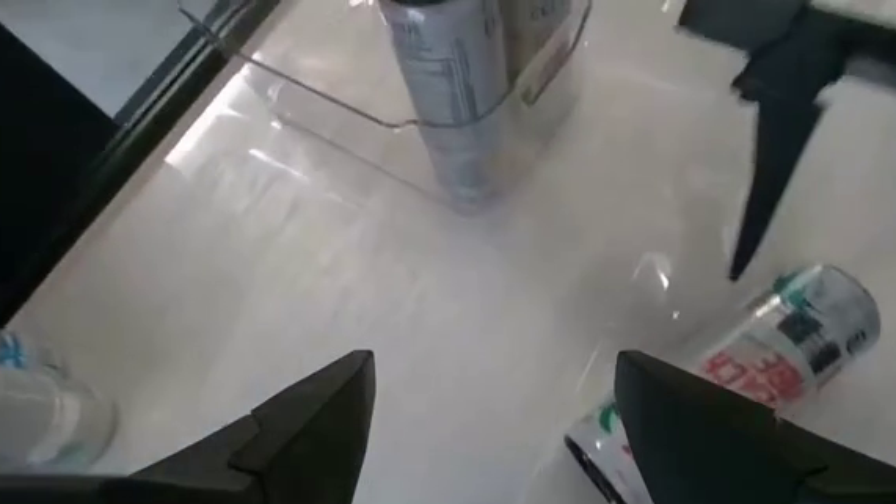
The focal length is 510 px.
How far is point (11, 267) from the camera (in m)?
0.392
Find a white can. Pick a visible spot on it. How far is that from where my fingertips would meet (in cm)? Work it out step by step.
Where the fingertips would meet: at (504, 375), depth ~ 11.0 cm
White can: at (444, 32), depth ~ 22.0 cm
Forward = object depth - fingertip depth = 22.0 - 11.0 = 11.0 cm
Right of the fingertips ~ -1.5 cm
Down from the fingertips ~ -13.0 cm
Total distance = sqrt(forward**2 + right**2 + down**2) = sqrt(11.0**2 + (-1.5)**2 + (-13.0)**2) = 17.1 cm
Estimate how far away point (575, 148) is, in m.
0.357
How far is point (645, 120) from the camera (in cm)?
35.6
